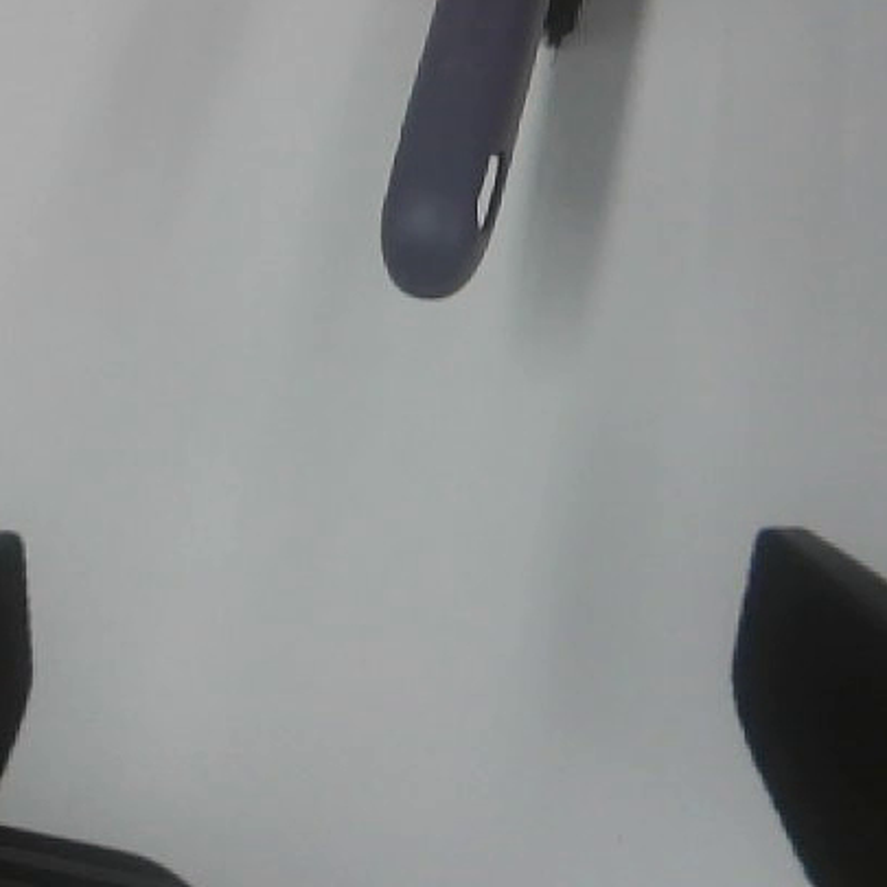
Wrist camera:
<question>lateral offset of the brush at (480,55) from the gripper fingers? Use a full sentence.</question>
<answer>Lining my fingers up with the brush at (480,55) takes a sideways move of 1.1 inches right.</answer>
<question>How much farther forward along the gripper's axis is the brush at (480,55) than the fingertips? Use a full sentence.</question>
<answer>Moving straight along its axis, the tool tip reaches the level of the brush at (480,55) after 7.0 inches.</answer>
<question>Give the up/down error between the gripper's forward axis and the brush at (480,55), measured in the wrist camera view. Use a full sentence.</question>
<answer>For the arm to point straight at the brush at (480,55), its up/down shift in the gripper's own frame is 1.5 inches up.</answer>
